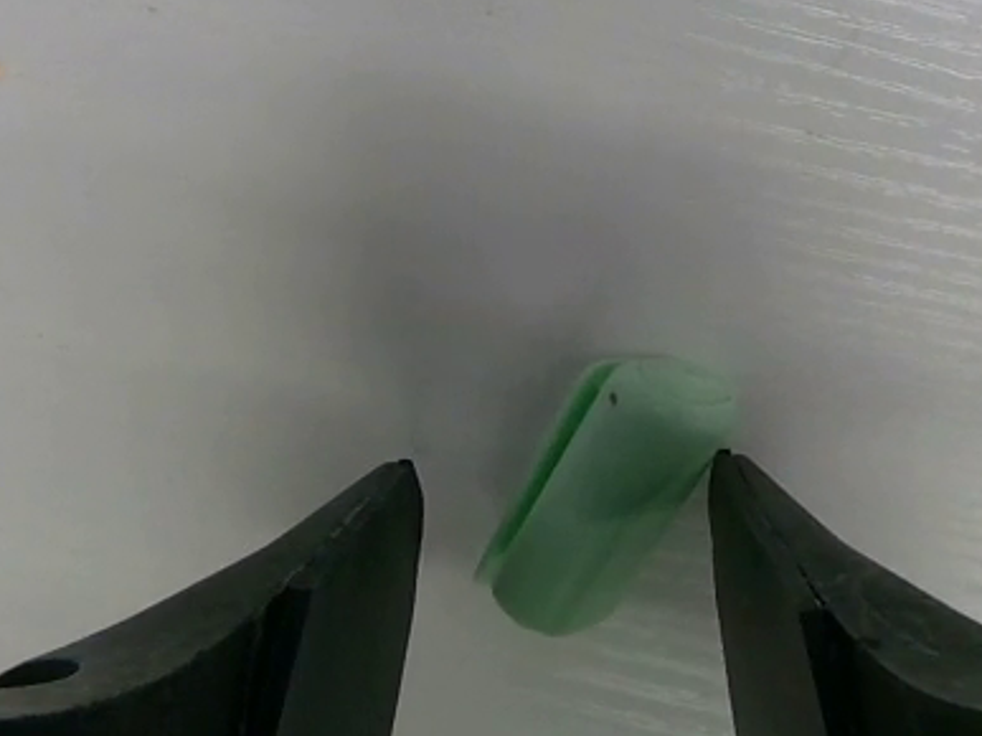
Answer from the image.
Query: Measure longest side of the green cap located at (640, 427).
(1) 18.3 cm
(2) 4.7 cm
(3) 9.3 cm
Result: (2) 4.7 cm
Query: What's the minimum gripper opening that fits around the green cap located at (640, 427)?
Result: 2.1 cm
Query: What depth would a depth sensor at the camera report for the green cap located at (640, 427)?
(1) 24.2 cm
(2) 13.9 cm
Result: (2) 13.9 cm
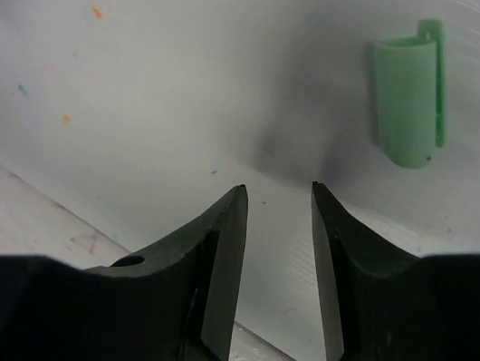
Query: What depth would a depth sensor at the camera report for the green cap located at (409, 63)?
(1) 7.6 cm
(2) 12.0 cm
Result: (2) 12.0 cm
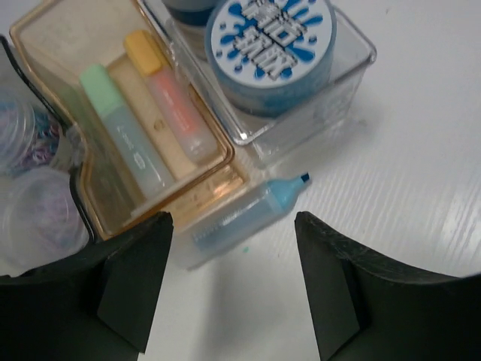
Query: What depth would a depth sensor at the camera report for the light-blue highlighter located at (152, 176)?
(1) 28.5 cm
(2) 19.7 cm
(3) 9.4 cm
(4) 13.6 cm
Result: (2) 19.7 cm
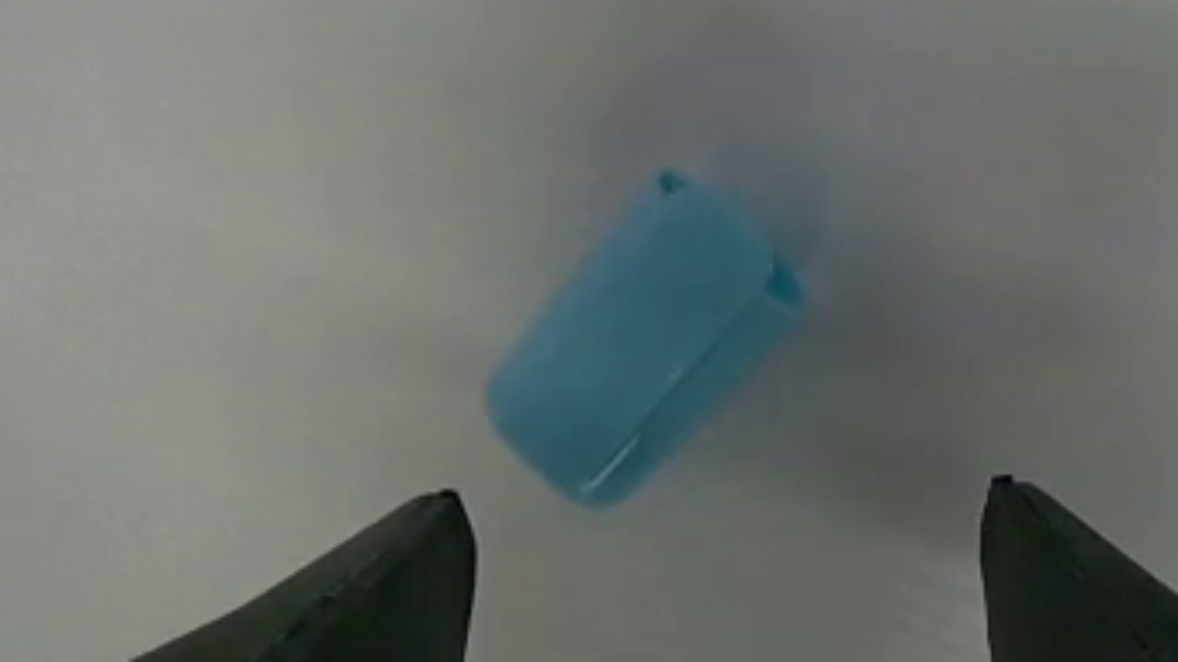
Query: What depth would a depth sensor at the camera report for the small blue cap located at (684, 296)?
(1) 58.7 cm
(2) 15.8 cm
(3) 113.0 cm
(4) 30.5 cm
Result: (2) 15.8 cm
